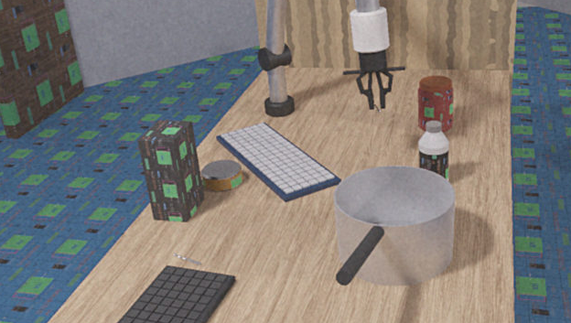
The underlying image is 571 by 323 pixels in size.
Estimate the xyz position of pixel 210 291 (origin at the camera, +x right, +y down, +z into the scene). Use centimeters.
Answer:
(-11.9, 20.7, 112.7)

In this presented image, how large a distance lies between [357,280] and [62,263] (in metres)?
1.971

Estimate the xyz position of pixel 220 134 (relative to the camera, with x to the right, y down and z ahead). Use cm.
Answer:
(-15.2, -6.3, 166.2)

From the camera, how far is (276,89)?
174.7cm

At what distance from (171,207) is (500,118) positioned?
81.1 cm

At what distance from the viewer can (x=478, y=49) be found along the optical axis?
6.286ft

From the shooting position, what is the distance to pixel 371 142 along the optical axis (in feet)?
5.229

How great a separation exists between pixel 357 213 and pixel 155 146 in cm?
38.9

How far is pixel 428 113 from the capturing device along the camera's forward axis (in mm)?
1584

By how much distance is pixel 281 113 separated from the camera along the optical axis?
69.28 inches

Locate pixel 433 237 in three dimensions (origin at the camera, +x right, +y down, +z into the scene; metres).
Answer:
(0.232, 0.119, 1.091)

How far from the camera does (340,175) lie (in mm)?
1467

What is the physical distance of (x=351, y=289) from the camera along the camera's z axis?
1.124 meters

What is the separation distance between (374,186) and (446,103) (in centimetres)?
41.4

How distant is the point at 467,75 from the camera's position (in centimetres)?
191.3

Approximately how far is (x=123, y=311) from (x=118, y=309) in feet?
0.033

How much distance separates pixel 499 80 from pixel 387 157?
0.536 metres

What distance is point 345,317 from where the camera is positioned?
3.498 feet
